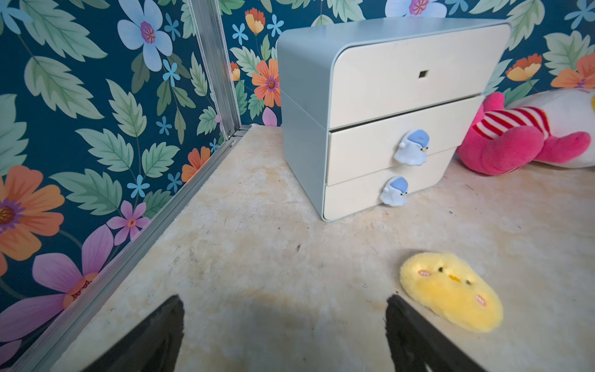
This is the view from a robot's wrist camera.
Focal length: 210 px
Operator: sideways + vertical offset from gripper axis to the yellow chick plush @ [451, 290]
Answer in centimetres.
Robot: right by 12.2, down by 4.9
